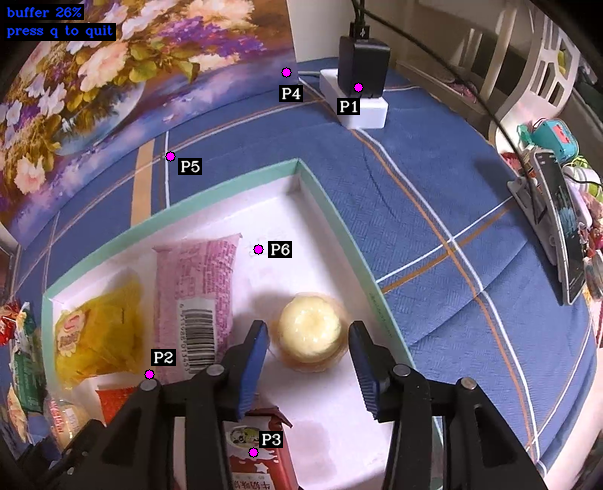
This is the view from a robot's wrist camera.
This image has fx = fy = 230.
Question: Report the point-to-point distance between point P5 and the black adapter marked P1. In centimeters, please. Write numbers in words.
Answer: twenty-one centimetres

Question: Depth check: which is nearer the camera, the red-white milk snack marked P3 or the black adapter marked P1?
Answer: the red-white milk snack

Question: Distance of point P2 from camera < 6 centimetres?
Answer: nope

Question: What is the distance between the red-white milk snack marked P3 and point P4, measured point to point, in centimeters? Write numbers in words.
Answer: thirty-nine centimetres

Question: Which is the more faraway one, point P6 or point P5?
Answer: point P5

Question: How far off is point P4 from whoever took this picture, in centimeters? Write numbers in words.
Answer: twenty-three centimetres

